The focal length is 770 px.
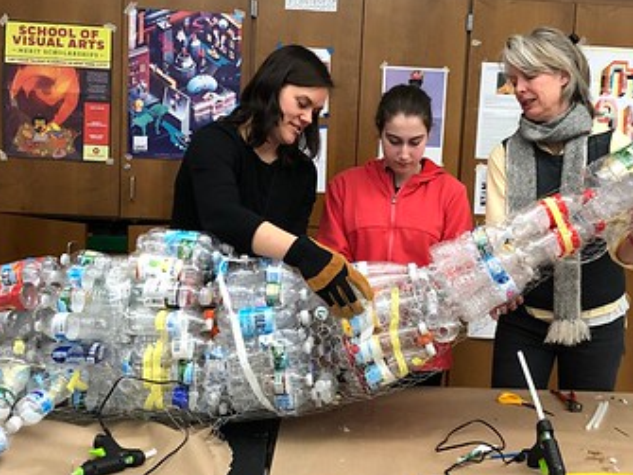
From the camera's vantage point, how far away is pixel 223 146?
5.90ft

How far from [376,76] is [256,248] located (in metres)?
1.62

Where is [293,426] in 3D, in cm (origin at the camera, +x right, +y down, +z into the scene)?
(-5, 41, 165)

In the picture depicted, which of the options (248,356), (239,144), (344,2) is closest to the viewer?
(248,356)

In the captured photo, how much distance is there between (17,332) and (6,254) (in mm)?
1589

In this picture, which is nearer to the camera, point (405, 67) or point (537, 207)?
point (537, 207)

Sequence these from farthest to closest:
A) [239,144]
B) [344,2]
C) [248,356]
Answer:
[344,2] > [239,144] > [248,356]

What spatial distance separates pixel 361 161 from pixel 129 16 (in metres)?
1.07

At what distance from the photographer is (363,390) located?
1579 millimetres

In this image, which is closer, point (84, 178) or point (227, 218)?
point (227, 218)

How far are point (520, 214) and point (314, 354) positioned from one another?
20.5 inches

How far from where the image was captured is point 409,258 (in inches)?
82.2

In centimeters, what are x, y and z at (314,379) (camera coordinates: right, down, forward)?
(0, 29, 158)

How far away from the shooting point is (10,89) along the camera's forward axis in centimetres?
306

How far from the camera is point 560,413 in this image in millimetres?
1739

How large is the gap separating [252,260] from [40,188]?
1745 millimetres

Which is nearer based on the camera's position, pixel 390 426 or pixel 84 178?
pixel 390 426

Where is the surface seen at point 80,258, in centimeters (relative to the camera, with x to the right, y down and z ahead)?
(-52, 5, 172)

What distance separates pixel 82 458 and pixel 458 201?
1.18 meters

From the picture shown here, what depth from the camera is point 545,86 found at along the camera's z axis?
181cm

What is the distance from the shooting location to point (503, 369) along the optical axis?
1977 millimetres

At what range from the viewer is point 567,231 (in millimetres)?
1531

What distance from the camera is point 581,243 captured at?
1.55 m
